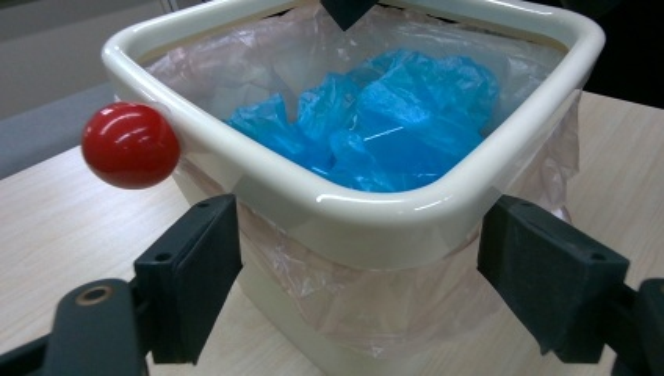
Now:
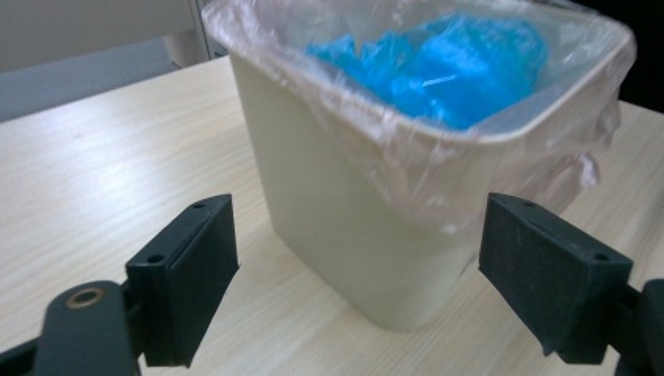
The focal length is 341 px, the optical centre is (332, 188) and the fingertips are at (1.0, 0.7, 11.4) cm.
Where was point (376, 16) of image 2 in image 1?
[317, 56]
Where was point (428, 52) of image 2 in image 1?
[366, 102]
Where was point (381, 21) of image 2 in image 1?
[324, 59]
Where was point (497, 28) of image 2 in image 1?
[438, 68]
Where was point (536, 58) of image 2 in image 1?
[485, 95]
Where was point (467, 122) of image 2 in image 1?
[412, 182]
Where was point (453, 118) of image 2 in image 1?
[396, 179]
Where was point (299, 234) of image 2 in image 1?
[266, 297]
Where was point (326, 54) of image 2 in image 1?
[254, 118]
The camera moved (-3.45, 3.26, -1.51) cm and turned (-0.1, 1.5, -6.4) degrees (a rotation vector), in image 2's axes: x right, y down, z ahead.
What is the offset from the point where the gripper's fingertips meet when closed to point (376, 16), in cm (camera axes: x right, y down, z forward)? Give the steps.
In image 1: (317, 56)
Lens distortion: small
With the camera's turn undone = (317, 56) rotated by (0.1, -1.5, 6.4) degrees = (323, 54)
Parallax in x = 323 - 376 = -53 px
Pixels from centre = 323 - 332 = -9 px
Depth = (focal length * move right - pixels from centre * move ahead) / parallax = (341 * (-3.45) - (-9) * (-1.51)) / (-53) = (-1176.45 - 13.59) / (-53) = -1190.04 / (-53) = 22.5 cm
Right of the camera = (x - centre x) * depth / focal length = (376 - 332) * 22.5 / 341 = 2.9 cm
Down from the camera = (y - centre y) * depth / focal length = (16 - 188) * 22.5 / 341 = -11.3 cm
Offset = (right, down, depth) - fingertips = (2.9, -11.3, 22.5) - (1.0, 0.7, 11.4) = (1.9, -12.0, 11.1) cm
Between the fingers? no
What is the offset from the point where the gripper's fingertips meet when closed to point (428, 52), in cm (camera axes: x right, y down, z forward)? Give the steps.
In image 1: (366, 102)
Lens distortion: small
With the camera's turn undone = (366, 102) rotated by (0.1, -1.5, 6.4) degrees = (366, 105)
Parallax in x = 366 - 428 = -62 px
Pixels from centre = 366 - 332 = 34 px
Depth = (focal length * move right - pixels from centre * move ahead) / parallax = (341 * (-3.45) - 34 * (-1.51)) / (-62) = (-1176.45 - (-51.34)) / (-62) = -1125.11 / (-62) = 18.1 cm
Right of the camera = (x - centre x) * depth / focal length = (428 - 332) * 18.1 / 341 = 5.1 cm
Down from the camera = (y - centre y) * depth / focal length = (52 - 188) * 18.1 / 341 = -7.2 cm
Offset = (right, down, depth) - fingertips = (5.1, -7.2, 18.1) - (1.0, 0.7, 11.4) = (4.1, -7.9, 6.7) cm
Between the fingers? no
